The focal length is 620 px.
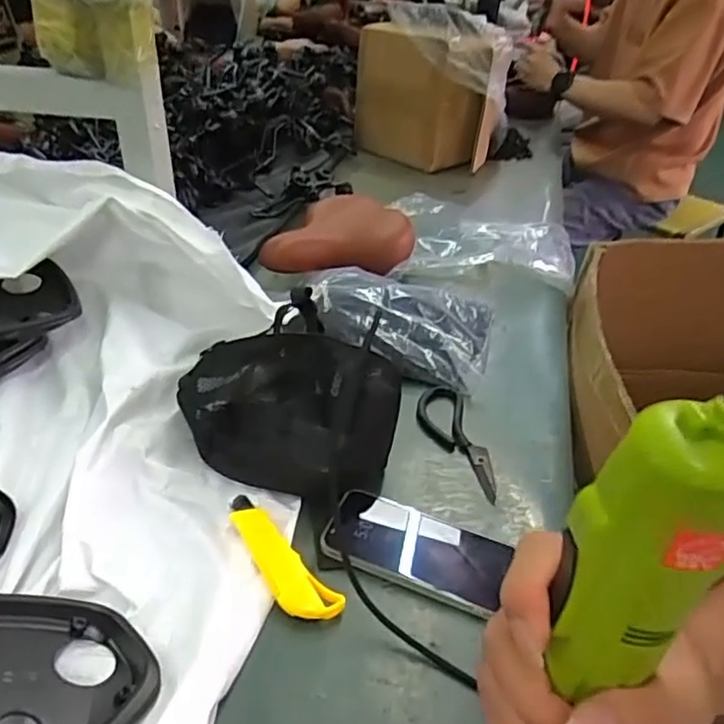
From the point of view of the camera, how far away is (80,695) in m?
0.410

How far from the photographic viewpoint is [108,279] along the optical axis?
77.9 centimetres

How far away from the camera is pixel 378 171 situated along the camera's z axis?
1370 mm

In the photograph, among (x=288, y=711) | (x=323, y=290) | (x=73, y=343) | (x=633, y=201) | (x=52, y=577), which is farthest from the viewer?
(x=633, y=201)

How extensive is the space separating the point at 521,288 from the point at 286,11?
6.466ft

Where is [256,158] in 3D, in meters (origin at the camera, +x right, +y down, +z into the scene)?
(-0.206, -0.392, 1.214)

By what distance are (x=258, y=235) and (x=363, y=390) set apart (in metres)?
0.498

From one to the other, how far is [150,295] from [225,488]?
323 mm

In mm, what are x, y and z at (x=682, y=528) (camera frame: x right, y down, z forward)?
(97, 51, 198)

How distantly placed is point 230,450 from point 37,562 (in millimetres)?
190

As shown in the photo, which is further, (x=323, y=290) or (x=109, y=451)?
(x=323, y=290)

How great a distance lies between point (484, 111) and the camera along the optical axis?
1.284 meters

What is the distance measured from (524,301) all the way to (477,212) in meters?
0.293

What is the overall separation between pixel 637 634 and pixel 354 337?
556mm

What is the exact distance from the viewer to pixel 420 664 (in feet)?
1.547

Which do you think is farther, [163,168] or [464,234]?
[464,234]

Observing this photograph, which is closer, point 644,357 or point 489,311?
point 489,311

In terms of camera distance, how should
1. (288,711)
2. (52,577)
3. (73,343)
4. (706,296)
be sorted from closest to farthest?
(288,711), (52,577), (73,343), (706,296)

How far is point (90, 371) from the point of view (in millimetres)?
679

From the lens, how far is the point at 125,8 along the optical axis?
0.625 metres

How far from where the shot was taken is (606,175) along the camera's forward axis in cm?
163.8

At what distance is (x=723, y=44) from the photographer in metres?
1.486

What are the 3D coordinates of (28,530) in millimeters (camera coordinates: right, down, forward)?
(-295, 149, 521)
